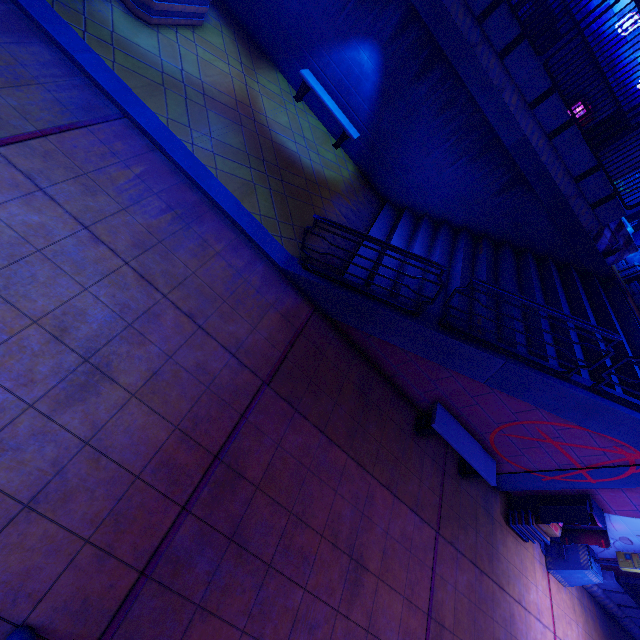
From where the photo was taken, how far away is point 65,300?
4.09m

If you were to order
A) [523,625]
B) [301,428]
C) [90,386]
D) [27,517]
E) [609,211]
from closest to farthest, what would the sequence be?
1. [27,517]
2. [90,386]
3. [301,428]
4. [523,625]
5. [609,211]

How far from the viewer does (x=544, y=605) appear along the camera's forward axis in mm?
8266

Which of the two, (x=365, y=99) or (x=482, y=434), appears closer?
(x=482, y=434)

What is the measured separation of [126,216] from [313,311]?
3.79 metres

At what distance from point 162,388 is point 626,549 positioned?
13.0 meters

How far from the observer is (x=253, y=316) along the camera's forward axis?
19.4ft

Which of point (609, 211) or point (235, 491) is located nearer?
point (235, 491)

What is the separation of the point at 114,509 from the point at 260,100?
9.69 meters

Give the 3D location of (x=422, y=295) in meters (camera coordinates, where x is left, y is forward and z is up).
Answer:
(-1.98, 6.19, 0.47)

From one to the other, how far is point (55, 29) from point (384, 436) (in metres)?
9.59

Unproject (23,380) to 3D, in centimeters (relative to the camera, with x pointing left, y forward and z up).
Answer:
(328, 354, -67)

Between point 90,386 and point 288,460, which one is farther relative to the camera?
point 288,460

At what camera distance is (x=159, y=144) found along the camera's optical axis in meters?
5.92

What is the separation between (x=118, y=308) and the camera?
14.6ft

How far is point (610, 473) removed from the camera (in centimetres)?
701

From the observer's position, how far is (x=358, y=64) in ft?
30.6

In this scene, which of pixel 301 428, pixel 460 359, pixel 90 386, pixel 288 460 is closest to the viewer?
pixel 90 386

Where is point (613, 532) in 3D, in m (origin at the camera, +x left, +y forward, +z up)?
(-8.03, 8.75, -5.81)

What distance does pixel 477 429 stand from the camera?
7.75 meters

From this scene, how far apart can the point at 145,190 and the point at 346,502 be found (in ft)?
21.1

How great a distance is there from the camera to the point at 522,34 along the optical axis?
7891 mm

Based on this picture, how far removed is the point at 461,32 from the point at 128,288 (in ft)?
32.7
